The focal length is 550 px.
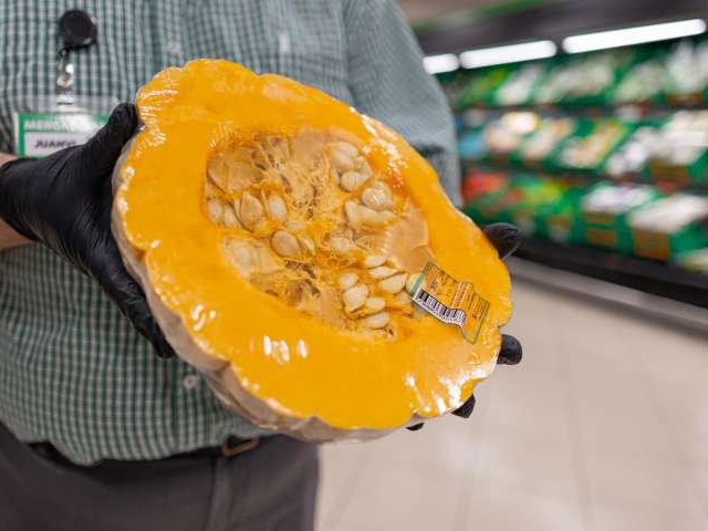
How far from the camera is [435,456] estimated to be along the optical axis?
7.86 ft

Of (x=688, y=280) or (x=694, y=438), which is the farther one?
(x=688, y=280)

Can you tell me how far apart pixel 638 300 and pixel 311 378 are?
388cm

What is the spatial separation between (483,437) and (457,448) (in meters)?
0.15

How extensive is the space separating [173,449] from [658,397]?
238 centimetres

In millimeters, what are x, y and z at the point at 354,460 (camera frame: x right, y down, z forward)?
(1, 839, 2376)

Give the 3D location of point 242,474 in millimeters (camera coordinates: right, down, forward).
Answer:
(-192, 359, 946)

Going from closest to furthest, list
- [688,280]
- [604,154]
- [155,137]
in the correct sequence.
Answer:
[155,137]
[688,280]
[604,154]

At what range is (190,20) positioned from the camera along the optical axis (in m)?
0.90

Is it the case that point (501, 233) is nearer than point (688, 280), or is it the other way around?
point (501, 233)

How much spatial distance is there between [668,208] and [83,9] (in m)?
4.05

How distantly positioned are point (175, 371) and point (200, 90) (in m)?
0.43

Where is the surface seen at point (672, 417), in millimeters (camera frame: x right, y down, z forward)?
(1347, 645, 2378)

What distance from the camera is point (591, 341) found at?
3490 mm

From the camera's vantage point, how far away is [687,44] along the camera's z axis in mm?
3948

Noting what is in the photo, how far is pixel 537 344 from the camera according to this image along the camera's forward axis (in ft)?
11.3

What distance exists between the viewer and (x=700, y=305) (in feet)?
10.9

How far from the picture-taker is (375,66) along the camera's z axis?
108 cm

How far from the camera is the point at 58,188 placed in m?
0.60

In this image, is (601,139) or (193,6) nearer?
(193,6)

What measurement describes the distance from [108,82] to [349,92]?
0.43 m

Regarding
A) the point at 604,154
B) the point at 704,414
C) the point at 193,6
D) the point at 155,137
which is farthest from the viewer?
the point at 604,154

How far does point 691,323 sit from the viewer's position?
2962 mm
